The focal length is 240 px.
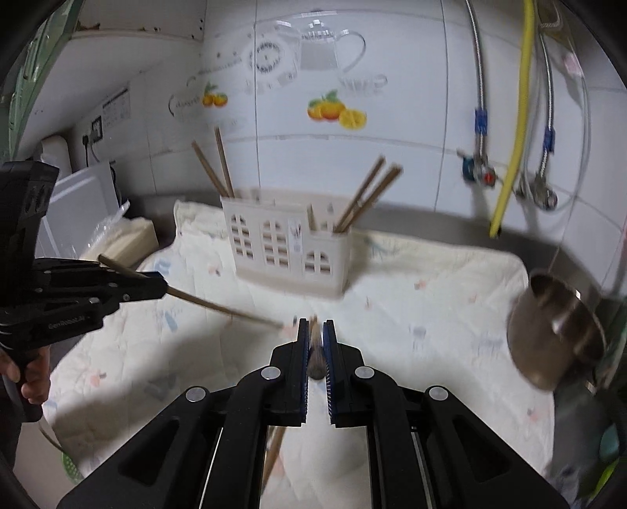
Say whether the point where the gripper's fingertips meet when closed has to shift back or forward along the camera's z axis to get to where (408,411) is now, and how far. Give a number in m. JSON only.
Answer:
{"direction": "back", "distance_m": 0.067}

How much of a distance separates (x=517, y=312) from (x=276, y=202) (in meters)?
0.410

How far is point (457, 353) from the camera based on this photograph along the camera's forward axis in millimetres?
261

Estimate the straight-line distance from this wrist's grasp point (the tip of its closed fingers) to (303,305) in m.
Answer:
0.223

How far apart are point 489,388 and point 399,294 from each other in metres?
0.206

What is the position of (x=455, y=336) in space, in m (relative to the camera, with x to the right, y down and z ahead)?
(0.200, 0.099, 0.285)

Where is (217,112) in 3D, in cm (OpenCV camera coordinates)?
(-18.9, -30.5, 38.2)

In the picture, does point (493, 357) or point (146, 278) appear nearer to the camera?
point (146, 278)

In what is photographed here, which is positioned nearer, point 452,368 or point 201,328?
point 452,368

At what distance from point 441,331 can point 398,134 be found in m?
0.310

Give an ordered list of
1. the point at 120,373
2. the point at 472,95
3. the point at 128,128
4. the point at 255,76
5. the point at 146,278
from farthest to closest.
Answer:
the point at 128,128, the point at 255,76, the point at 472,95, the point at 120,373, the point at 146,278

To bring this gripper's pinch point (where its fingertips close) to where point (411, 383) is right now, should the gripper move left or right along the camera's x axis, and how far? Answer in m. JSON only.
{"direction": "right", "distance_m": 0.111}

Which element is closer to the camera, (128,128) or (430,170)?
(430,170)

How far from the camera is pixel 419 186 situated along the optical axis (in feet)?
1.206

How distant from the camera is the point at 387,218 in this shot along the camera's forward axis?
388 millimetres

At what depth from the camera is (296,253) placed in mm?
332

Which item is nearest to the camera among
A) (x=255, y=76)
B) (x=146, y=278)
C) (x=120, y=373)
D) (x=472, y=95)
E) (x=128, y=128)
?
(x=146, y=278)

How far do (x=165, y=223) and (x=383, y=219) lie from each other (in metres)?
0.523

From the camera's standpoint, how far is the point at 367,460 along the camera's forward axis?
0.164 metres

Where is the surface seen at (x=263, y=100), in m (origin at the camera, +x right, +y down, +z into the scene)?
(-0.087, -0.298, 0.351)

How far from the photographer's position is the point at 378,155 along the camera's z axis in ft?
1.183

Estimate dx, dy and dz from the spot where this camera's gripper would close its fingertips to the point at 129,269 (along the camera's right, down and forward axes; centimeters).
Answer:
(-15.0, -3.4, 2.6)

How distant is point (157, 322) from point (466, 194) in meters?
0.549

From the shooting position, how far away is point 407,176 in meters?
0.365

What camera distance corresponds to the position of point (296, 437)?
188mm

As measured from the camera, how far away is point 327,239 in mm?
307

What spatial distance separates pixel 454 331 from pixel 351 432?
0.674ft
